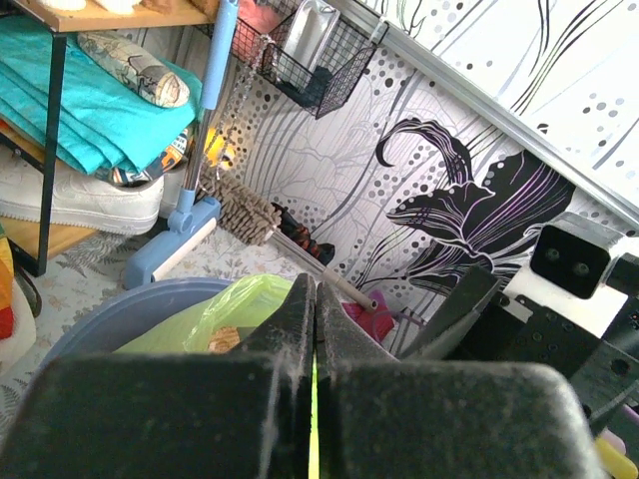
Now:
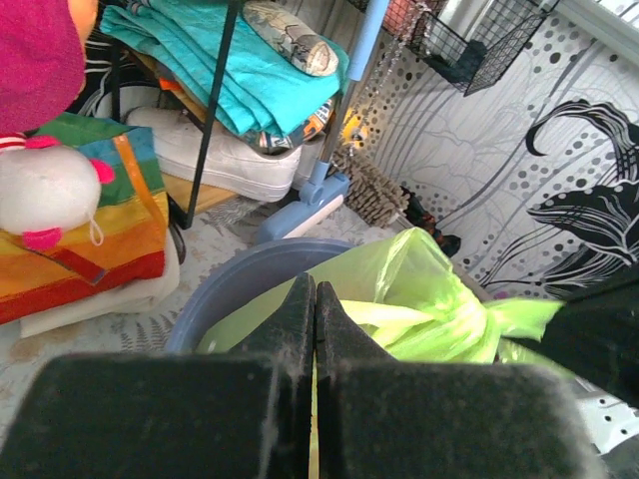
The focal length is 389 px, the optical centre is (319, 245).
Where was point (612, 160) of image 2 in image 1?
[443, 167]
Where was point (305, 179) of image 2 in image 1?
[172, 207]
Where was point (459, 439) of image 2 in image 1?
on the gripper
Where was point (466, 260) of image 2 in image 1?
[342, 265]
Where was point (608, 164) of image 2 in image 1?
[441, 171]
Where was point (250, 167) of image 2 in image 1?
[108, 201]
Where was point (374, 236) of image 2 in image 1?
[252, 254]
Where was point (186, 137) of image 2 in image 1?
[26, 175]
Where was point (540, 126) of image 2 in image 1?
[386, 141]
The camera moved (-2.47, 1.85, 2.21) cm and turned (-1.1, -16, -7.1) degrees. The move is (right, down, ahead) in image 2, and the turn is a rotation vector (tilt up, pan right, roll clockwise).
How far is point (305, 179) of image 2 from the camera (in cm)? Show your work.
Match in image 1: (172, 207)
Lens distortion: small
Without the rotation = (172, 207) rotated by (1.1, 16, 7.1) degrees = (292, 192)
Disparity in x = 292 − 305 = -13 px
Pixels from centre = 292 − 319 = -27 px
Depth = (focal length × move right − pixels from centre × move ahead) / disparity = (389 × (-2.47) − (-27) × 2.21) / (-13) = (-960.83 − (-59.67)) / (-13) = -901.16 / (-13) = 69.3 cm
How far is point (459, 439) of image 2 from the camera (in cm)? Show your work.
Match in image 1: it moves with the camera, so can't triangulate
Estimated depth ≈ 3.1 cm
